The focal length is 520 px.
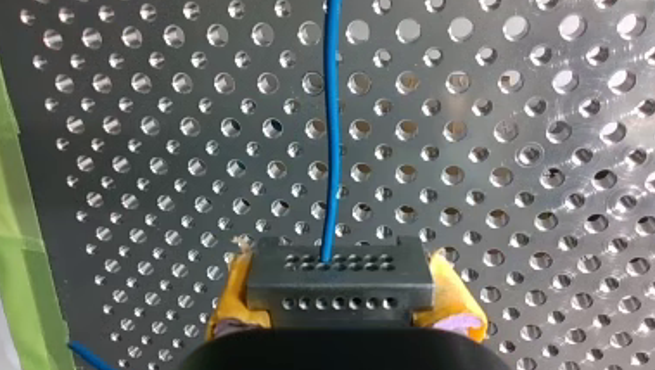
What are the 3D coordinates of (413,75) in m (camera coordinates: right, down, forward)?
(0.035, -0.045, 0.214)

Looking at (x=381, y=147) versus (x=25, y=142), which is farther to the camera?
(x=25, y=142)

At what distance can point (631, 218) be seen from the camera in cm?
21.8

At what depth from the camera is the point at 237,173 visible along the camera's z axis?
250mm

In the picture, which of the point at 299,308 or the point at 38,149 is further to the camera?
the point at 38,149

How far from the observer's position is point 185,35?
22.6cm

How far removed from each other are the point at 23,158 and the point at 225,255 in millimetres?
115

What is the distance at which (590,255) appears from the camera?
0.751 ft

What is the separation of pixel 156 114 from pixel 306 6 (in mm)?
88

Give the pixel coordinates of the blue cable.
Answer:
(332, 111)

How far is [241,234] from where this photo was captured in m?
0.26

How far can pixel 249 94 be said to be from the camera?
231mm

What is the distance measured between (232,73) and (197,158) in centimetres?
4.6

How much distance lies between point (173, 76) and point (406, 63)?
0.339 feet

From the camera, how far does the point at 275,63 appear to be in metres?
0.22

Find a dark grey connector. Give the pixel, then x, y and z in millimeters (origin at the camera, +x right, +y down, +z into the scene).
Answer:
[339,294], at (3, 23, 110)

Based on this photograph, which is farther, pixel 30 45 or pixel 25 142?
pixel 25 142

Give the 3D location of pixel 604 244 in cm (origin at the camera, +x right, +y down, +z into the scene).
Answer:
(12.0, 2.6, 22.5)

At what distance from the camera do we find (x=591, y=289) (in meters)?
0.23
